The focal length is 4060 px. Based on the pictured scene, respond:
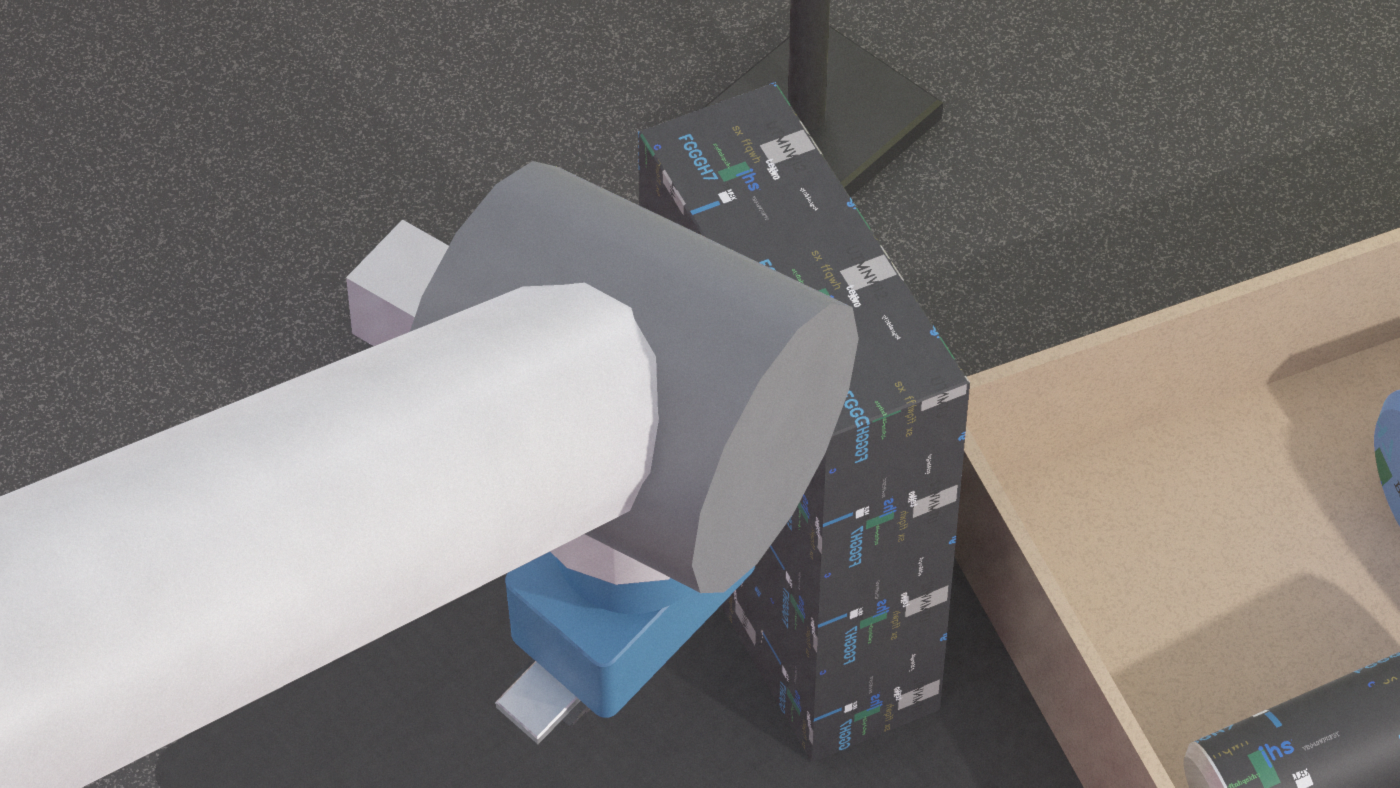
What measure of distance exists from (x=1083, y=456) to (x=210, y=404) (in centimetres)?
37.2

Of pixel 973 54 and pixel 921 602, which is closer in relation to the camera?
pixel 921 602

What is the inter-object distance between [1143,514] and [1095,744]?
0.142 meters

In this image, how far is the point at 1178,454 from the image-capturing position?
171.4 cm

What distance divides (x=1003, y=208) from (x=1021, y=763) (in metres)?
0.288

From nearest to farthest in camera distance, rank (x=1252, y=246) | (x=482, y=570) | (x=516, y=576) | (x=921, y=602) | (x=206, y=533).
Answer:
(x=206, y=533)
(x=482, y=570)
(x=516, y=576)
(x=921, y=602)
(x=1252, y=246)

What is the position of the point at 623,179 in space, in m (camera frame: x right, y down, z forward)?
(-0.034, -0.095, 1.808)

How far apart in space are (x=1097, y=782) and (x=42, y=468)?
464 millimetres

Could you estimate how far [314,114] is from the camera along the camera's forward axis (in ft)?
6.007

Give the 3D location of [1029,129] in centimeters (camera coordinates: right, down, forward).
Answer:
(14.8, -11.9, 182.7)

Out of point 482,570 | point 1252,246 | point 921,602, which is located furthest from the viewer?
point 1252,246

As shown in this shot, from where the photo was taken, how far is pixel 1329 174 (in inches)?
71.31

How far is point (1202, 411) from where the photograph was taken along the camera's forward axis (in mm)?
1728

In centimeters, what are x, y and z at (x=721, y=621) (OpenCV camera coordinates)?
(0.9, 9.3, 166.7)

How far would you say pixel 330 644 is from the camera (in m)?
0.881

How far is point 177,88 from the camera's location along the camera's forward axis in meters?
1.840

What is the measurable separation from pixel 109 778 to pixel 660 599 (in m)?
0.557

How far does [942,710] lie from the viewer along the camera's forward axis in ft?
5.385

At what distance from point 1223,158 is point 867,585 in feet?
1.215

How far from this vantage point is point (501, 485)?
923mm

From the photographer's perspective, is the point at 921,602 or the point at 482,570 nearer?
the point at 482,570

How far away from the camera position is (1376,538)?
168.9 cm
